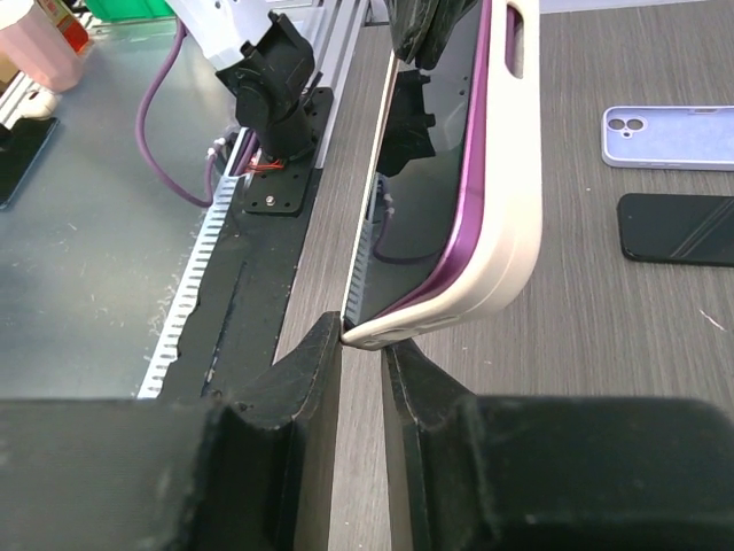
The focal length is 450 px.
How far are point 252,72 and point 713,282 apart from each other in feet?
1.478

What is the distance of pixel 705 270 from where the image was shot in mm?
386

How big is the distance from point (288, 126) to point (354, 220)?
125mm

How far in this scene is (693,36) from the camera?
51.7 centimetres

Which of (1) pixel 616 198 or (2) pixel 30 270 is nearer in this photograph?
(1) pixel 616 198

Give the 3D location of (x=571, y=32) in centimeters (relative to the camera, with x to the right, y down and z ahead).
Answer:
(25.5, -30.4, 55.8)

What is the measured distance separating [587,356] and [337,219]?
0.902ft

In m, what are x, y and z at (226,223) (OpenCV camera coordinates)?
(-0.161, -0.059, 0.509)

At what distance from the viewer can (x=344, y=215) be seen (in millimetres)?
487

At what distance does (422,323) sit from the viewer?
93mm

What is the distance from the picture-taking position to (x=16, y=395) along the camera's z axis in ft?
1.482

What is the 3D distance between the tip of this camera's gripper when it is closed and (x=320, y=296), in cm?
29.8

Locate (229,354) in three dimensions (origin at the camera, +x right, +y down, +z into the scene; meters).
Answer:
(-0.133, 0.076, 0.431)

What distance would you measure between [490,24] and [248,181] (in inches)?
18.62

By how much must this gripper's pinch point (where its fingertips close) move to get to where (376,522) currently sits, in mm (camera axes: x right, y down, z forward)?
(9, 171, 192)

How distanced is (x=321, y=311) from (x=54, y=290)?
323 mm

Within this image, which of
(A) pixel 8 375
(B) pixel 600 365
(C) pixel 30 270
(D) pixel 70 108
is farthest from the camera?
(D) pixel 70 108

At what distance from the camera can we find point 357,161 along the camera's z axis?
20.52 inches

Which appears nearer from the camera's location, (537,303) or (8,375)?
(537,303)

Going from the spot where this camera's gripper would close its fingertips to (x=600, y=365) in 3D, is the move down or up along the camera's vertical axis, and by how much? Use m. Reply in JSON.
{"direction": "down", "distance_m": 0.056}

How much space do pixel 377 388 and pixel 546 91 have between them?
0.393 m

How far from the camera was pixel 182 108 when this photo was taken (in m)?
0.629

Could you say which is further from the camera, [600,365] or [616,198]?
[616,198]

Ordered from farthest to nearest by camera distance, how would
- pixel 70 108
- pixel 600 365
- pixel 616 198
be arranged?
1. pixel 70 108
2. pixel 616 198
3. pixel 600 365

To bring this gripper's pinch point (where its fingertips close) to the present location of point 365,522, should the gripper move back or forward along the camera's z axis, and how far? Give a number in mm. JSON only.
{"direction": "forward", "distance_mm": 193}

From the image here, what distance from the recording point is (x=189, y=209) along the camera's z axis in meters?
0.532

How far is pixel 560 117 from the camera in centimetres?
49.7
